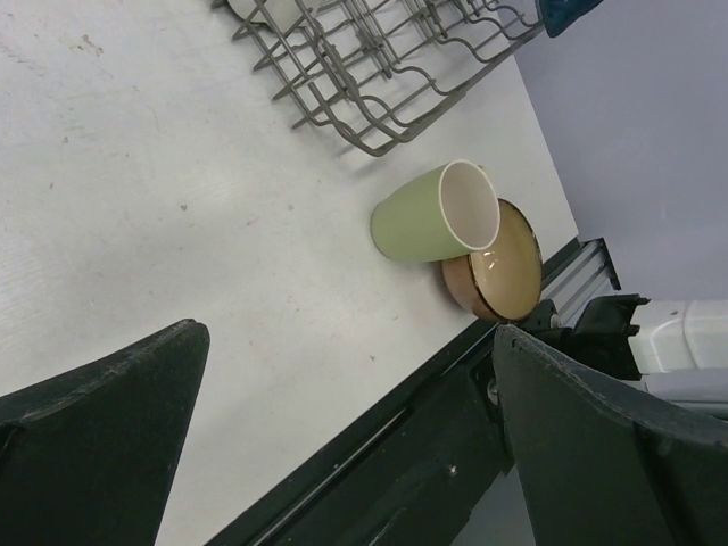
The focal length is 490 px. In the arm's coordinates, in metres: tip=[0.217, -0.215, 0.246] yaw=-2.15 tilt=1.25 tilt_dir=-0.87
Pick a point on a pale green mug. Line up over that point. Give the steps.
Pale green mug: pixel (436, 221)
Going straight down, the gripper lands at: (128, 372)
Gap right in the image ≈ 0.198 m
Gap up in the image ≈ 0.128 m
Image right, in the arm's axes = (cos(yaw), sin(yaw)) = (cos(-2.15), sin(-2.15)) = (-0.547, -0.837)
Image up, in the arm's axes = (-sin(yaw), cos(yaw)) = (0.837, -0.547)
Move = gap right × image right + gap up × image up = 0.198 × (-0.547, -0.837) + 0.128 × (0.837, -0.547) = (-0.001, -0.236) m
Goal = tip + move = (0.217, -0.215) + (-0.001, -0.236) = (0.216, -0.451) m
Length of the move = √((-0.001)² + (-0.236)²) = 0.236 m
Lined up already (within 0.02 m)? 0.236 ≥ 0.02, so no
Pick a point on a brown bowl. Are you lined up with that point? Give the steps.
Brown bowl: pixel (493, 278)
Going straight down, the gripper lands at: (128, 372)
Gap right in the image ≈ 0.367 m
Gap up in the image ≈ 0.123 m
Image right, in the arm's axes = (cos(yaw), sin(yaw)) = (cos(-2.15), sin(-2.15)) = (-0.547, -0.837)
Image up, in the arm's axes = (-sin(yaw), cos(yaw)) = (0.837, -0.547)
Move = gap right × image right + gap up × image up = 0.367 × (-0.547, -0.837) + 0.123 × (0.837, -0.547) = (-0.098, -0.374) m
Goal = tip + move = (0.217, -0.215) + (-0.098, -0.374) = (0.119, -0.589) m
Length of the move = √((-0.098)² + (-0.374)²) = 0.387 m
Lined up (within 0.02 m)? 0.387 ≥ 0.02, so no
